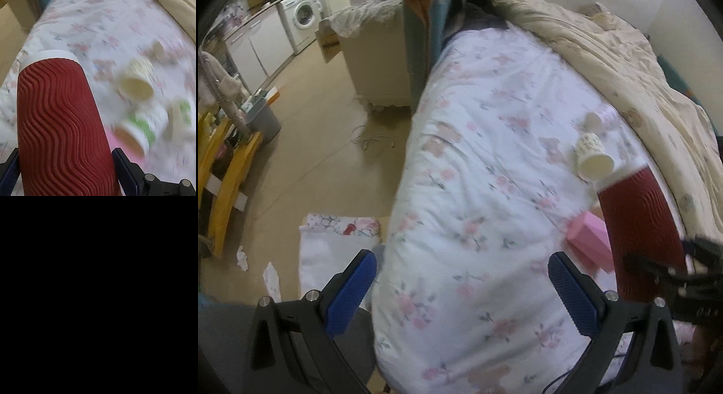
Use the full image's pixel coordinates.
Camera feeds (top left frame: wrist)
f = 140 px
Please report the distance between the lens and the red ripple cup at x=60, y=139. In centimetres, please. Roughly 7.5 centimetres.
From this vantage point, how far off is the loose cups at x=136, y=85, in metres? 0.239 metres or so.
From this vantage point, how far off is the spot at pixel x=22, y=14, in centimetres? Roughly 66.7 centimetres.
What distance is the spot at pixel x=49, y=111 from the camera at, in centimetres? Its depth is about 8.2 centimetres.
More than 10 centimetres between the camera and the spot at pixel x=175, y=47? Yes.
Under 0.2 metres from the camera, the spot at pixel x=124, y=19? No.
